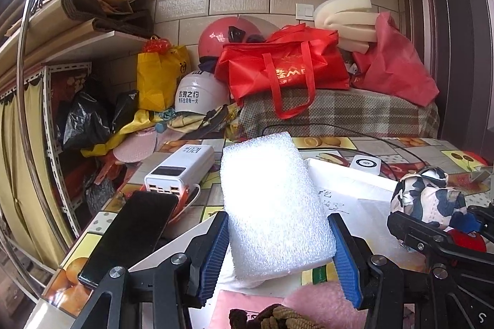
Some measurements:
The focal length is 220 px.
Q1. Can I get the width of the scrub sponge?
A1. Roughly 5.0 centimetres.

